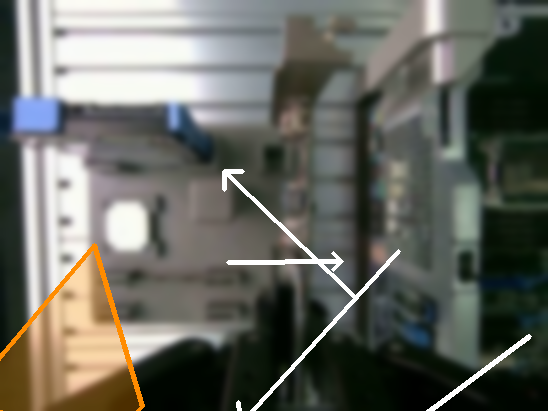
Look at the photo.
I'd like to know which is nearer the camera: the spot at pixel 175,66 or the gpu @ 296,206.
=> the gpu @ 296,206
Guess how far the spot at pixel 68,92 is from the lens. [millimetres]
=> 357 mm
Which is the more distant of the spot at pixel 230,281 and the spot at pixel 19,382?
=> the spot at pixel 19,382
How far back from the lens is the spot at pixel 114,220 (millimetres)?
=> 338 mm
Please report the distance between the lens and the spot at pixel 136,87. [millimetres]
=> 358 mm
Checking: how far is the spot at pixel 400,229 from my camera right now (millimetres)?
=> 276 mm
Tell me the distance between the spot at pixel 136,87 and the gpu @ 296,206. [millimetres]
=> 290 mm
